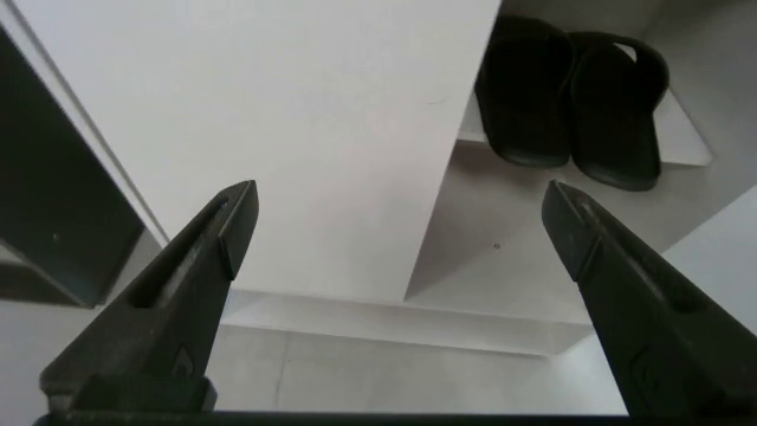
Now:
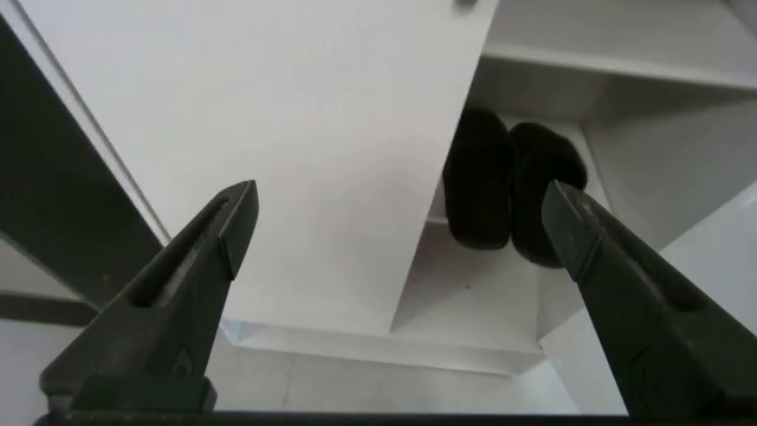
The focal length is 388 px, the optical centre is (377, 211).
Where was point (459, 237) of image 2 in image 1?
[504, 153]
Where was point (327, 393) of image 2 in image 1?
[328, 379]
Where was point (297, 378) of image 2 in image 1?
[293, 361]
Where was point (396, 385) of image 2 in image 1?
[410, 369]
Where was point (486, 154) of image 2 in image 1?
[533, 54]
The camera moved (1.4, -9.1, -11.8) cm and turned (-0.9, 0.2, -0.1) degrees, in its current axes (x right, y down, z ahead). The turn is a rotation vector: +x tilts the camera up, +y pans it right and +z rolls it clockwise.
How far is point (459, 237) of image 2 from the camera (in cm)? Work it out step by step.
In image 1: (504, 153)
Lens distortion: small
Without the rotation = (504, 153) rotated by (0.9, -0.2, 0.1) degrees = (503, 147)
Shift in y = 147 - 237 = -90 px
Pixels from centre = 147 - 211 = -64 px
Depth = (focal length · move down - pixels from centre · move ahead) / shift = (388 · (-9.1) - (-64) · (-11.8)) / (-90) = (-3530.8 - 755.2) / (-90) = -4286 / (-90) = 47.6 cm
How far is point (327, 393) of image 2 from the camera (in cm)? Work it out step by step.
In image 1: (328, 379)
Lens distortion: small
Without the rotation = (328, 379) rotated by (0.9, -0.2, 0.1) degrees = (327, 372)
Shift in y = 372 - 393 = -21 px
Pixels from centre = 372 - 211 = 161 px
Depth = (focal length · move down - pixels from centre · move ahead) / shift = (388 · (-9.1) - 161 · (-11.8)) / (-21) = (-3530.8 - (-1899.8)) / (-21) = -1631 / (-21) = 77.7 cm
